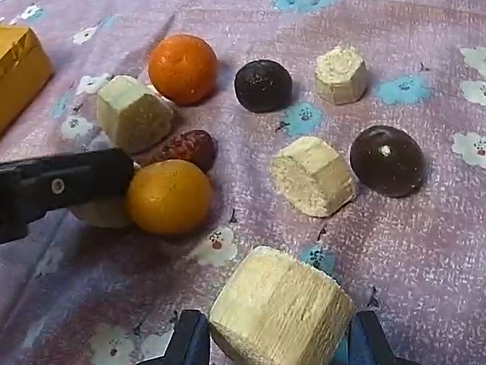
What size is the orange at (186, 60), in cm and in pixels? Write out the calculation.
Real size ≈ 3.3 cm
Edge pixels: (168, 98), (199, 37)
Apparent size = sqrt((199 - 168)^2 + (98 - 37)^2) = 68 px
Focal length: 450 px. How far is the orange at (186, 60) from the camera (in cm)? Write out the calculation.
Distance from the camera = focal length * real size / apparent size = 450 * 3.3 / 68 = 21.8 cm
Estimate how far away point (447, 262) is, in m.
0.143
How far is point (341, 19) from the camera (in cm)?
22.9
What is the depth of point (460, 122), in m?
0.174
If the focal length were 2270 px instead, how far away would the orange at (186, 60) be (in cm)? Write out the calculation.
Distance from the camera = focal length * real size / apparent size = 2270 * 3.3 / 68 = 110.2 cm
